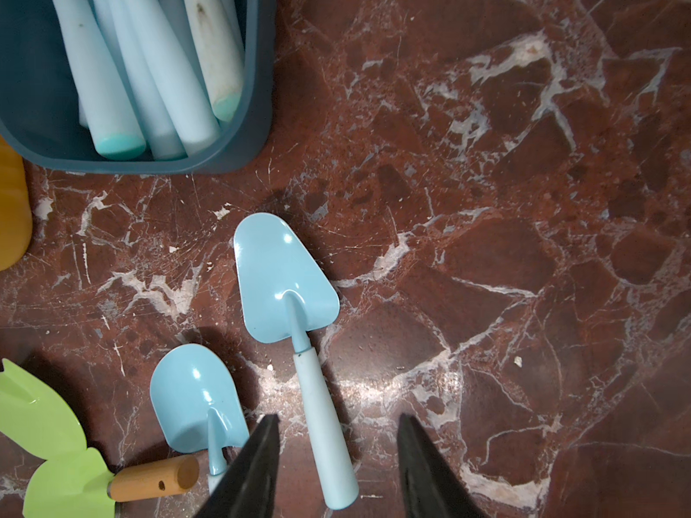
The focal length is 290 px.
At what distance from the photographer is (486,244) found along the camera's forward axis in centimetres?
21.0

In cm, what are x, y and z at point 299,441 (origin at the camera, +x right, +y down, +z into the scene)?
(-3.8, 13.9, 23.7)

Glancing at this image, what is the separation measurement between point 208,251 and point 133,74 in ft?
0.38

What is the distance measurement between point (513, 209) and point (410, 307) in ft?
0.32

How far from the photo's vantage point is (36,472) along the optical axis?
25.7cm

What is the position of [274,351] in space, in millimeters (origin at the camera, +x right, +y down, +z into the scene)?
(-58, 69, 232)

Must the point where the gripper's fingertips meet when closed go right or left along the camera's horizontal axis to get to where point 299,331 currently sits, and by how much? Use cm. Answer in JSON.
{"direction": "left", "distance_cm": 3.3}

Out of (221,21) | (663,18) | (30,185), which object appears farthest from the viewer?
(30,185)

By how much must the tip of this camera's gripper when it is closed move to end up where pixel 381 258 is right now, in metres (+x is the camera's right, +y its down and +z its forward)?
(0.028, -0.051, 0.123)

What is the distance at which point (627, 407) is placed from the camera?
0.695 feet

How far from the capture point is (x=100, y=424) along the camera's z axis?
0.25 m

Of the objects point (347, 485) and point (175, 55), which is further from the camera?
point (347, 485)

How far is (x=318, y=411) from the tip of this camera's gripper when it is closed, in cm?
12.7

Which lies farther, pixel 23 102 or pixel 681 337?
pixel 681 337

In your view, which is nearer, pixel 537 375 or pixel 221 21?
pixel 221 21

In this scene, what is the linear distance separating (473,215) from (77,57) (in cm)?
25.5

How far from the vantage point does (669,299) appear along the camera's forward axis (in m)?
0.20

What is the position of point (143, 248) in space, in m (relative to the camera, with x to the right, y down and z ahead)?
(-0.166, -0.008, 0.234)

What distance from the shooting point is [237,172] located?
0.22 meters

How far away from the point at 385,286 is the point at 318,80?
5.84 inches

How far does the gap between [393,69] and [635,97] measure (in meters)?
0.16

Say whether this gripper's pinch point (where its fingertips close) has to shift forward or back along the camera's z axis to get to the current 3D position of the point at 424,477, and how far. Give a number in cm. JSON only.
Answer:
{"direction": "back", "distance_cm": 2.7}

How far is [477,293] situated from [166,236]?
244 millimetres

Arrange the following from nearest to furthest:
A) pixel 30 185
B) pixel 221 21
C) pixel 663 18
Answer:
pixel 221 21 < pixel 663 18 < pixel 30 185

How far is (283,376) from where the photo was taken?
0.765ft

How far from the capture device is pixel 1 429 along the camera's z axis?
0.25 m

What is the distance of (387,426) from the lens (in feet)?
0.75
